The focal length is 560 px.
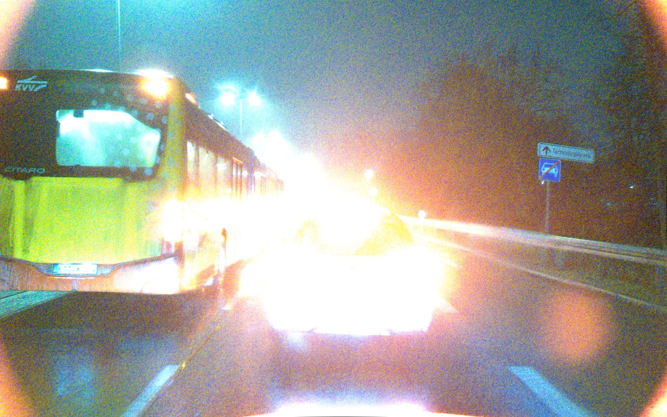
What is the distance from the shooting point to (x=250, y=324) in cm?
710

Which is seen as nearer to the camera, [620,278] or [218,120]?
[218,120]

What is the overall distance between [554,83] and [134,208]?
25.9 meters

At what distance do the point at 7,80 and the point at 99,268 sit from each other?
8.12 feet

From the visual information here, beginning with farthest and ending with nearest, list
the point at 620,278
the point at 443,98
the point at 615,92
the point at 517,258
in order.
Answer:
the point at 443,98, the point at 615,92, the point at 517,258, the point at 620,278

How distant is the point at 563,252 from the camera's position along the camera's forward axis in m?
13.8

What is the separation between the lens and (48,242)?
6749mm

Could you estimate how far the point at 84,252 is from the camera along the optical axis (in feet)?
22.4

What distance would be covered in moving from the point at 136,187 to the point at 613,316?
6756 millimetres

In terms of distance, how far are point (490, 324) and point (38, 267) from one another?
5745 millimetres

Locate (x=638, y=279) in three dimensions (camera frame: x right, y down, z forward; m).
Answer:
(6.36, 1.51, 11.90)

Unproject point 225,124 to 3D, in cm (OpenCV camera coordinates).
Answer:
(-231, -156, 1147)

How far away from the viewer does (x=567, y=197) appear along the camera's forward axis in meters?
42.2

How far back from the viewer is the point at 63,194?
6758 mm

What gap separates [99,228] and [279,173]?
57.4 ft

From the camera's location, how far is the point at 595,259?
14080 mm

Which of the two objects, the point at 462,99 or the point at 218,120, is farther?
the point at 462,99

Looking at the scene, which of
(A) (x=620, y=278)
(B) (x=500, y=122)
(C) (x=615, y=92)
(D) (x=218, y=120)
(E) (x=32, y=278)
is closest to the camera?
(E) (x=32, y=278)

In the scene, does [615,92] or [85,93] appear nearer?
[85,93]

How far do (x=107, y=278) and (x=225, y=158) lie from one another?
11.3 feet

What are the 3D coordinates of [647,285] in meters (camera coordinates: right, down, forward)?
(6.02, 1.50, 10.93)

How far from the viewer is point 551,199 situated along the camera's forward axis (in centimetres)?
4259

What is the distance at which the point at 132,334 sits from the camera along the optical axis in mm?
6680
